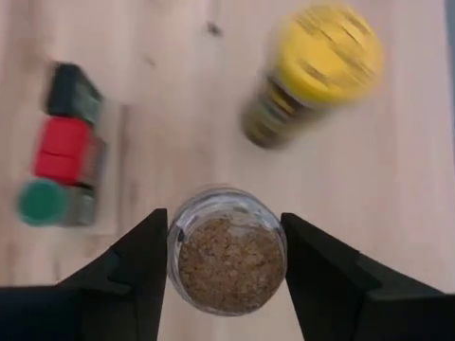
**Stretching a string straight from the camera to each, which of the small jar near [227, 260] or the yellow-lidded jar near [329, 60] needs less string?**
The small jar

**If the small jar near [227, 260] were pulled directly toward the yellow-lidded jar near [329, 60], would it move to the right or left in the image?**
Right

**Stretching a string straight from the camera to each, which of the yellow-lidded jar near [329, 60] or the small jar near [227, 260] needs less string?**
The small jar

**If rows were numbered upward starting from the bottom edge, which of the small jar near [227, 260] or the yellow-lidded jar near [329, 60] would be in a higher-numbered row?**
The yellow-lidded jar

**If the aim is to nudge the small jar near [227, 260] so it ends up nearer the yellow-lidded jar near [329, 60], should the gripper contact the small jar near [227, 260] on its left or right side from the camera's perspective?**
Left

**If the image is revealed gradually from the bottom up, which of the small jar near [227, 260] or the yellow-lidded jar near [329, 60] appears first?**
The small jar

